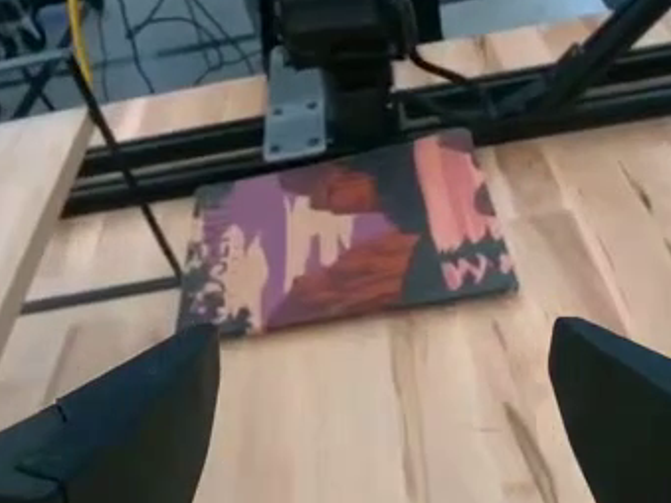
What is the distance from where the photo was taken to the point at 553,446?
0.320 meters

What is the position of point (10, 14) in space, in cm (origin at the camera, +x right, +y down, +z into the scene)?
(-135.0, -98.4, 263.2)

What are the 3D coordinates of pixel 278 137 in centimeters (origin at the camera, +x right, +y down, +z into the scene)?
(-4.6, -9.2, 51.9)

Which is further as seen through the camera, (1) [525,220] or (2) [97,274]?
(2) [97,274]

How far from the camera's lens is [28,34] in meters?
2.705

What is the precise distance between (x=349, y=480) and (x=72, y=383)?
19.4 cm

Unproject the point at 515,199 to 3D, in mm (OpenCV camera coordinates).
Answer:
(128, -37, 454)

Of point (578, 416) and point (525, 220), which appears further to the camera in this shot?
point (525, 220)

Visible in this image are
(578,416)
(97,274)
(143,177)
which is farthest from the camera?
(143,177)

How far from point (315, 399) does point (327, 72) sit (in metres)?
0.241

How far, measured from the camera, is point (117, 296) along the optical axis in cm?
45.5

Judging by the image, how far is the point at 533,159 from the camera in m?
0.481

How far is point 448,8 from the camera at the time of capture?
2.344 m

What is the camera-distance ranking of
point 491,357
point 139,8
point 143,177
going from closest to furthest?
point 491,357, point 143,177, point 139,8

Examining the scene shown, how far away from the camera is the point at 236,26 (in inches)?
96.76

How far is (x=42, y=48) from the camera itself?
2.758 metres

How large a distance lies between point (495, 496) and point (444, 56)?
431mm

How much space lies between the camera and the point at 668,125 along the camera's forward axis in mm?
481

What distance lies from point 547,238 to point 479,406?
135 mm

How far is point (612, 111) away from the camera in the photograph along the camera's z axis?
1.596 feet

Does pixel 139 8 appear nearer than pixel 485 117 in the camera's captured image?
No

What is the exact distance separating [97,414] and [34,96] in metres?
2.609

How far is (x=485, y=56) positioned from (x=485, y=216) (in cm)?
24.0
